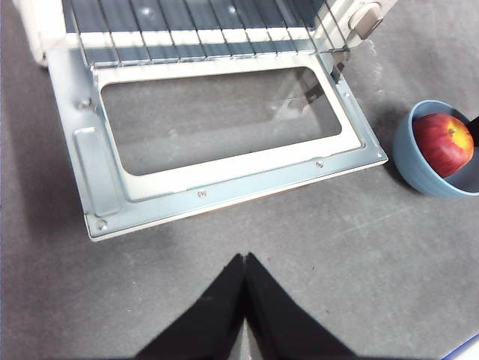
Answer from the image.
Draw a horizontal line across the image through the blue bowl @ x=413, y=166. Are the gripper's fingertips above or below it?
Below.
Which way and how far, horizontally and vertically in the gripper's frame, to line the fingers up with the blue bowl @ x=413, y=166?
Right 18.1cm, down 4.5cm.
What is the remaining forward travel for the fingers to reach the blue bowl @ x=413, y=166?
24.7cm.
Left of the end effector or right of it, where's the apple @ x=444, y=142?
Right.
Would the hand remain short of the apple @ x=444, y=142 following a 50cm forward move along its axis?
No.
